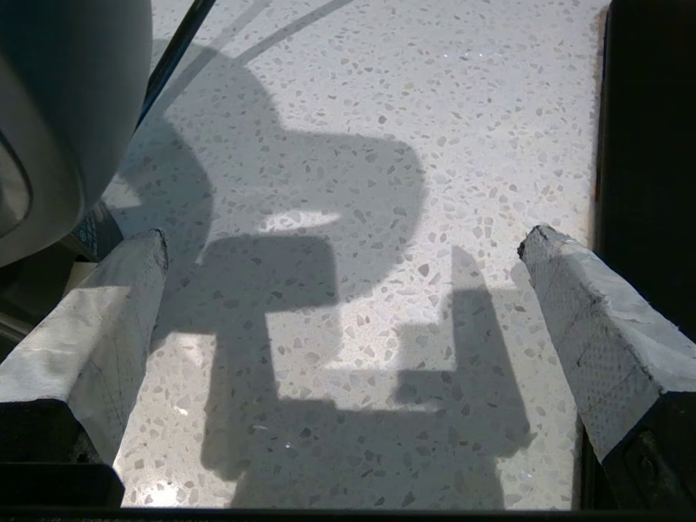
the surface at (x=431, y=123) distance from viewpoint ... 20.3 cm
the surface at (x=457, y=67) to the surface at (x=218, y=225) depth separation ... 3.7 cm
depth at the surface at (x=312, y=27) ... 22.9 cm
depth to the surface at (x=650, y=420) ... 8.1 cm
the surface at (x=73, y=375) range from camera ... 7.3 cm
estimated depth of the surface at (x=666, y=257) ... 17.3 cm
distance the surface at (x=312, y=27) to the surface at (x=73, y=375) ... 20.7 cm
